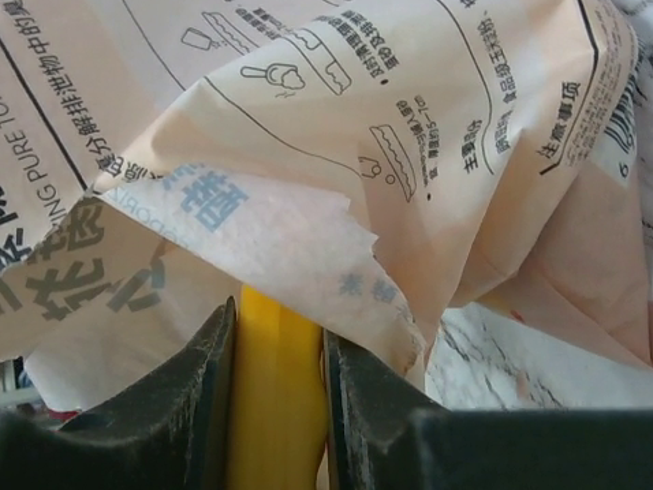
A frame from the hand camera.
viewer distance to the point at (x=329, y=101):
12.6 centimeters
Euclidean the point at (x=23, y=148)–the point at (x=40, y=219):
1.6 centimeters
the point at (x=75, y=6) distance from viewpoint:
12.5 centimeters
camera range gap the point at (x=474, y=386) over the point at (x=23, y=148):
12.9 centimeters
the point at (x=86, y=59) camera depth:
12.3 centimeters
